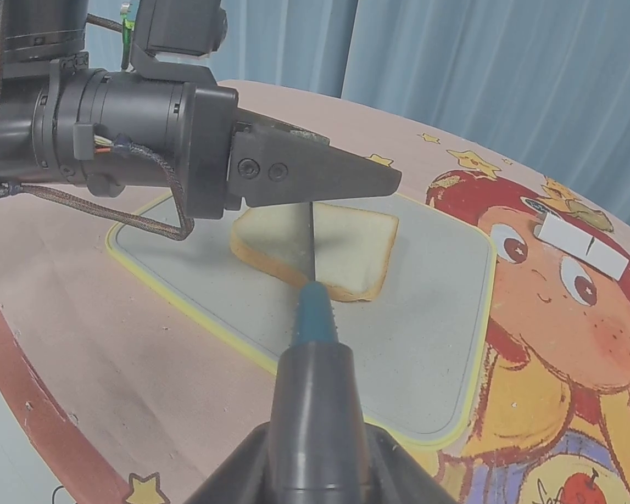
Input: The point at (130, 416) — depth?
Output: 10.4 centimetres
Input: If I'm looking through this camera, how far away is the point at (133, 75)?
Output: 10.4 centimetres
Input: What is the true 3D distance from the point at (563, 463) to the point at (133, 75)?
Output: 29.0 centimetres
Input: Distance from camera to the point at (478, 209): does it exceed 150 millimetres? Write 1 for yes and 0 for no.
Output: 1
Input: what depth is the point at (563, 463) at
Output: 9.6 centimetres
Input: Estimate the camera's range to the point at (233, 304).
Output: 15.3 centimetres
